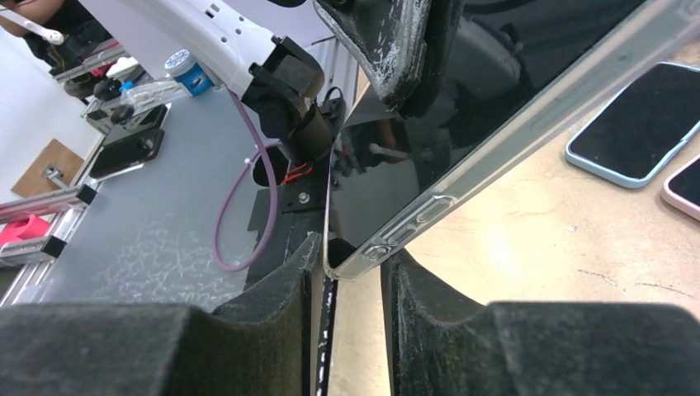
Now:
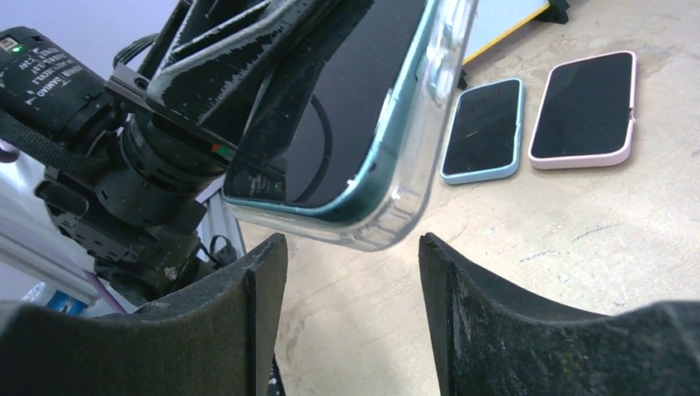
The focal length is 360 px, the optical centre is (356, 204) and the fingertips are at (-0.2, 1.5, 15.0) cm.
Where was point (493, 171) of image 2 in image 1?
[616, 175]
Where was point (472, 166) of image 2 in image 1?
[601, 157]
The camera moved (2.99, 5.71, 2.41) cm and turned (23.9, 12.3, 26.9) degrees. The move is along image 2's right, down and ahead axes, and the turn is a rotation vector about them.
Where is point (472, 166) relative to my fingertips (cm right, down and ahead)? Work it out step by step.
Match in image 1: (601, 157)
Lens distortion: small
Without the rotation = (601, 157) rotated by (-23.9, -12.3, -26.9) degrees = (491, 224)
Shift in y = 224 - 166 = 58 px
Pixels from centre = 224 - 204 = 20 px
Depth = (focal length * move down - pixels from centre * move ahead) / shift = (360 * 5.71 - 20 * 2.41) / 58 = (2055.6 - 48.2) / 58 = 2007.4 / 58 = 34.6 cm
Right of the camera = (x - centre x) * depth / focal length = (472 - 356) * 34.6 / 360 = 11.1 cm
Down from the camera = (y - centre y) * depth / focal length = (166 - 204) * 34.6 / 360 = -3.7 cm
Offset = (right, down, depth) - fingertips = (11.1, -3.7, 34.6) - (-0.2, 1.5, 15.0) = (11.3, -5.2, 19.6) cm
Between the fingers? no
